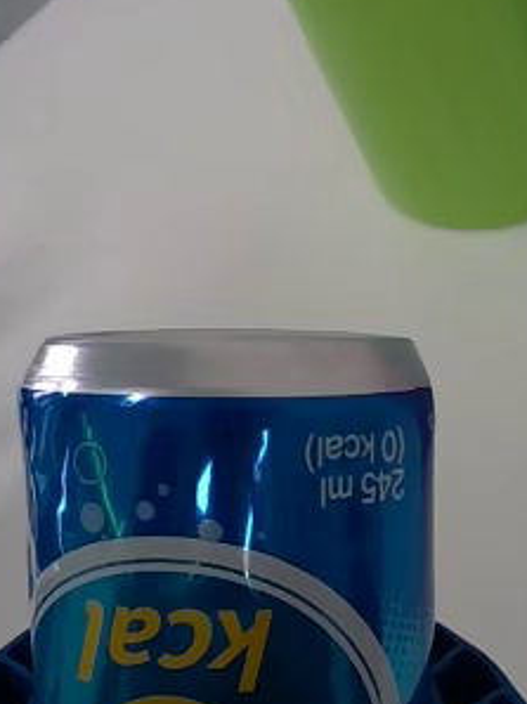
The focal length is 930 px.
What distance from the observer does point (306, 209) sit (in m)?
0.536

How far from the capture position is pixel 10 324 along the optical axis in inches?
23.18

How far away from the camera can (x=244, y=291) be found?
51.3cm

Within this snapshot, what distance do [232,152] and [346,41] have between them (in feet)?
0.685

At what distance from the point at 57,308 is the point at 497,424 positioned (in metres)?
0.295

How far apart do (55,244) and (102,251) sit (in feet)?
0.158

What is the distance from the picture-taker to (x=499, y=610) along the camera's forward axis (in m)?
0.345

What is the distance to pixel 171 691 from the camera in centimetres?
9.7

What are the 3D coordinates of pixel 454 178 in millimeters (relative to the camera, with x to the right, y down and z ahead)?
(90, -82, 445)

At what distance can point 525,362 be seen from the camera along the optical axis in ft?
1.340

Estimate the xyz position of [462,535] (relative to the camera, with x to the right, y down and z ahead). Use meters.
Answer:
(0.078, 0.072, 0.369)

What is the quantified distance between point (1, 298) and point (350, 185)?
0.800 feet

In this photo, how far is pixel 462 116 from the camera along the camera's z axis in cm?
41.4

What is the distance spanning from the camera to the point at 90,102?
2.402ft

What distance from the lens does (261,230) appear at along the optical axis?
542 mm

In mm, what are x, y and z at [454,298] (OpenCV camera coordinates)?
(91, -25, 448)
